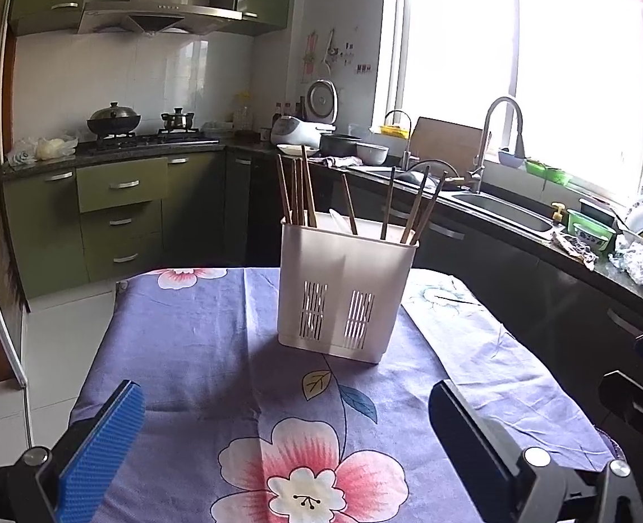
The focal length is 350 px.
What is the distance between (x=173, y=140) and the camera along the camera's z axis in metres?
1.794

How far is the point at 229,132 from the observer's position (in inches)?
90.95

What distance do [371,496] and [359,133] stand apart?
167.7 cm

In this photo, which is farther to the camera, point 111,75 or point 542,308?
point 111,75

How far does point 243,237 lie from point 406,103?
1.206m

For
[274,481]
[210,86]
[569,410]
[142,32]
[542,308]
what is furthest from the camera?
[210,86]

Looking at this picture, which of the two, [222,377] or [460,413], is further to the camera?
[222,377]

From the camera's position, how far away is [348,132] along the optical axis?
169.9 cm

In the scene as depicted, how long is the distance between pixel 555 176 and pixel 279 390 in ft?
4.539

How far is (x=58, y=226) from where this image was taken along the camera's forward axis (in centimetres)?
135.9

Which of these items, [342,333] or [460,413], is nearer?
[460,413]

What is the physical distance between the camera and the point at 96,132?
153.5 centimetres

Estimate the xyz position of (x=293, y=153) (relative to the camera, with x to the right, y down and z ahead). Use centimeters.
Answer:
(-12.3, -50.1, 154.0)

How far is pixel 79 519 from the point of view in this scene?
5.0 cm

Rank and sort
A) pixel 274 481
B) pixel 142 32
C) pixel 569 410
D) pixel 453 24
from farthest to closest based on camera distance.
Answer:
pixel 142 32 → pixel 453 24 → pixel 569 410 → pixel 274 481

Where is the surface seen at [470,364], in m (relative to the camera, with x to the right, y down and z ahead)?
(0.205, 0.135, 0.423)

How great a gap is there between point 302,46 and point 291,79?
0.258 m

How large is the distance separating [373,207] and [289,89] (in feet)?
4.468

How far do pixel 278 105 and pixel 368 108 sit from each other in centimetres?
65.6

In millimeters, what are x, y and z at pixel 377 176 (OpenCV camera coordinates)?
(208, -314, 1237)

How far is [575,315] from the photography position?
2.354 feet

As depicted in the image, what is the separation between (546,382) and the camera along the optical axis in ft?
1.302

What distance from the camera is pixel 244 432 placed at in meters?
0.287
